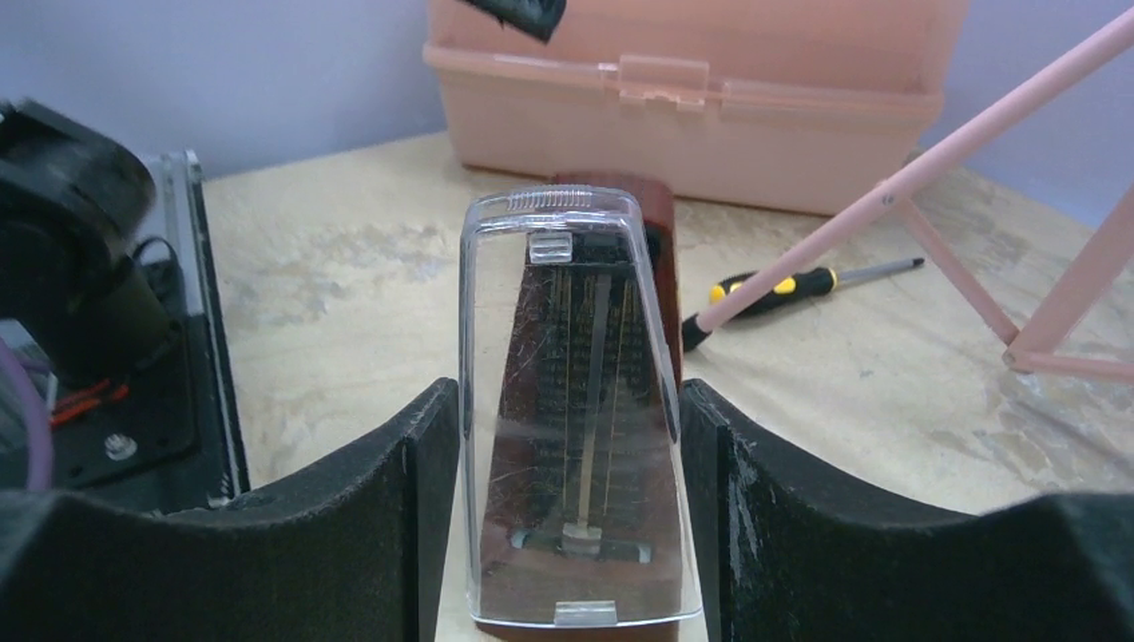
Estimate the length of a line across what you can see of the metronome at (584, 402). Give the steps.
True size ≈ 4.9 cm
Endpoints: (461, 409), (676, 398)
Size in the image = sqrt((676 - 461)^2 + (409 - 398)^2) = 215 px
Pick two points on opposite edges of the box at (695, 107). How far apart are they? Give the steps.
True size ≈ 40.2 cm
Endpoints: (444, 107), (940, 107)
Size in the image = 940 - 444 = 496 px
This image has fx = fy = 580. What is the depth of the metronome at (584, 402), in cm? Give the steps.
Distance from the camera = focal length * true size / size in the image = 580 * 4.9 / 215 = 13.2 cm
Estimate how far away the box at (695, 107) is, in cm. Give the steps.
Distance from the camera = focal length * true size / size in the image = 580 * 40.2 / 496 = 47.0 cm
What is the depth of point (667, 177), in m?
0.519
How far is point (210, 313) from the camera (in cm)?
41.2
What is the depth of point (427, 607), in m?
0.106
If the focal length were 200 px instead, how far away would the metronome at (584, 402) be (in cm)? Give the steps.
Distance from the camera = focal length * true size / size in the image = 200 * 4.9 / 215 = 4.6 cm
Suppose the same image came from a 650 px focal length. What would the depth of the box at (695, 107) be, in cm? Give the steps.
Distance from the camera = focal length * true size / size in the image = 650 * 40.2 / 496 = 52.7 cm
